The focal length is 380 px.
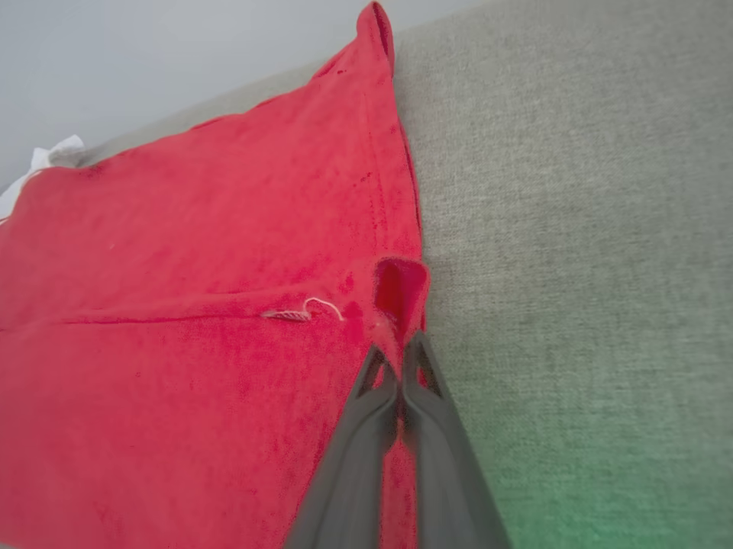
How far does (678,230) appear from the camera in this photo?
0.352 feet

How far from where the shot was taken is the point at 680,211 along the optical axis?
0.109 m

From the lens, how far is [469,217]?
0.135 meters

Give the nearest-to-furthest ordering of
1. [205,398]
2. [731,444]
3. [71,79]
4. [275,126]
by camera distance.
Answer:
[731,444] < [205,398] < [275,126] < [71,79]

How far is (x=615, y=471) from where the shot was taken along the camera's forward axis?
0.090 m

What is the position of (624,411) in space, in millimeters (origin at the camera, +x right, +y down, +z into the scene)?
(68, 36, 94)

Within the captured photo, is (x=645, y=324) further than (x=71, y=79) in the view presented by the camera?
No

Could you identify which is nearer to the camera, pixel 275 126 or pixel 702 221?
pixel 702 221

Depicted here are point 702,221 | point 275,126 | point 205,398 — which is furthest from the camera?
point 275,126

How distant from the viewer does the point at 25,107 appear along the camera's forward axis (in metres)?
0.480

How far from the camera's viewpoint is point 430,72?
0.187 m

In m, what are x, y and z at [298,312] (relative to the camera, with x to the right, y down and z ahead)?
(-0.024, 0.014, 0.138)

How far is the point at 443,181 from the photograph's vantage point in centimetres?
14.8

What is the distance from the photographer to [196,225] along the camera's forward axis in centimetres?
19.4

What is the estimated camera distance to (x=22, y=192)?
11.37 inches

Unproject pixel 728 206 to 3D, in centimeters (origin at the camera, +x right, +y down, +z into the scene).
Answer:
(11.1, -2.1, 10.5)

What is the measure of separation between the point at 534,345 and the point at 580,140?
8.1 cm

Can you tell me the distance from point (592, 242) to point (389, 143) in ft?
0.286

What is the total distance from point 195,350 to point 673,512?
159mm

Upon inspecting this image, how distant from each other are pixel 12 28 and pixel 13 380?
0.409 metres

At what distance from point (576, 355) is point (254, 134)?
0.189 meters

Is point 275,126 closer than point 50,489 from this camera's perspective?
No
